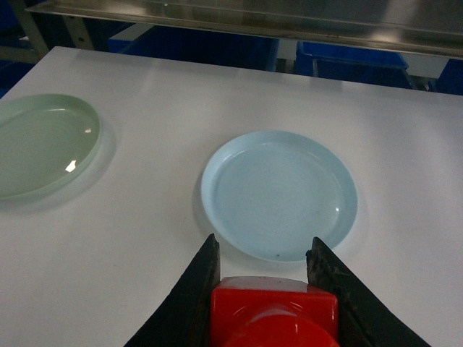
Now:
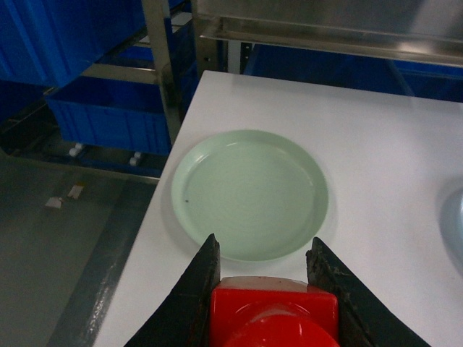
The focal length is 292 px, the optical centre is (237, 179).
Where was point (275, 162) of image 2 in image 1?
[74, 122]
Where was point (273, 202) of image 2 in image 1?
[54, 154]
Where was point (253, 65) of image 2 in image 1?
[136, 46]
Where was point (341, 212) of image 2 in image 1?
[113, 162]
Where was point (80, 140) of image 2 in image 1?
hidden
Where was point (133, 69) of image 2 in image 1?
[15, 49]
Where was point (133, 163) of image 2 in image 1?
hidden
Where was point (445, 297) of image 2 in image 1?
[167, 230]
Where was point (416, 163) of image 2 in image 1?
[208, 123]
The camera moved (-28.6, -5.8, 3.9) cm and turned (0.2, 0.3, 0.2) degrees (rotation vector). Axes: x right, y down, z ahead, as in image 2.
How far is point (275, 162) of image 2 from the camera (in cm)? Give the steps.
Same point in image 1: (74, 122)
Lens distortion: small
Without the rotation = (74, 122) rotated by (-0.2, -0.3, -0.2) degrees = (72, 123)
Shift in x = 72 - 275 = -203 px
Pixels from centre = 72 - 237 = -165 px
Depth = (focal length * move right - pixels from centre * move ahead) / shift = (292 * (-28.6) - (-165) * 3.9) / (-203) = (-8351.2 - (-643.5)) / (-203) = -7707.7 / (-203) = 38.0 cm
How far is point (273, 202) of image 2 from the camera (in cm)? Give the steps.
Same point in image 1: (54, 154)
Lens distortion: small
Without the rotation = (54, 154) rotated by (-0.2, -0.3, -0.2) degrees = (52, 156)
Shift in x = 52 - 273 = -221 px
Pixels from centre = 52 - 237 = -185 px
Depth = (focal length * move right - pixels from centre * move ahead) / shift = (292 * (-28.6) - (-185) * 3.9) / (-221) = (-8351.2 - (-721.5)) / (-221) = -7629.7 / (-221) = 34.5 cm
